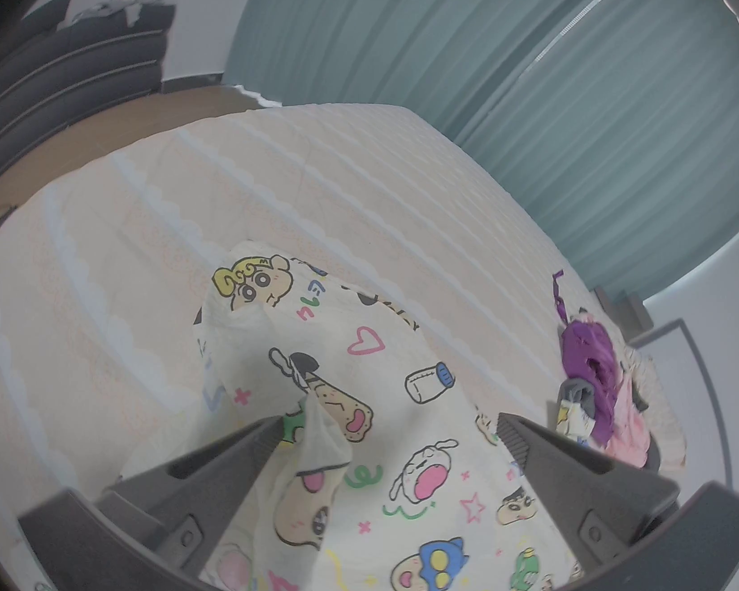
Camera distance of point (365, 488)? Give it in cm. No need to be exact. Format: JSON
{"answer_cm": 10}
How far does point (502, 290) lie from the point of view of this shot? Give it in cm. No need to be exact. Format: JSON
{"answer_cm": 30}
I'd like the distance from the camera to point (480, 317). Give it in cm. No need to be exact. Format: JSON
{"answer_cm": 24}
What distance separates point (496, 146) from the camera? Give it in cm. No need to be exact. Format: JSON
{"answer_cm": 96}
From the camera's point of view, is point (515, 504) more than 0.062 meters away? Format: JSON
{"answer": true}
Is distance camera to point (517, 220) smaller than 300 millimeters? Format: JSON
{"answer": false}
